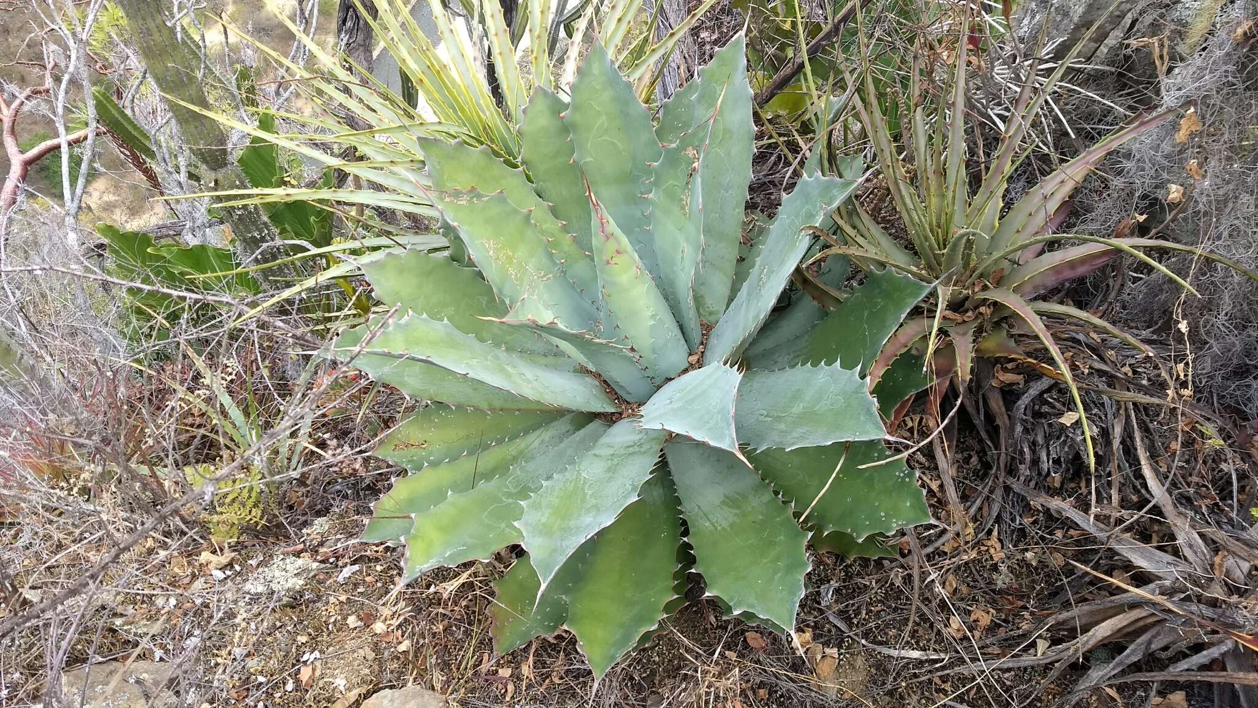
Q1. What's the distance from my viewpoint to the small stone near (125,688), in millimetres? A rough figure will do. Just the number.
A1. 1234

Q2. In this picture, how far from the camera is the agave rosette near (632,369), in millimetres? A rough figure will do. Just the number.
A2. 1135

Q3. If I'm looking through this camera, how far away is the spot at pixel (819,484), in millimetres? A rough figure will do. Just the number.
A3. 1062

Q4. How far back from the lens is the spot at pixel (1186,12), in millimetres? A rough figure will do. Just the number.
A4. 1200

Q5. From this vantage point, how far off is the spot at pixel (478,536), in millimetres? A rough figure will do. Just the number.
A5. 1068

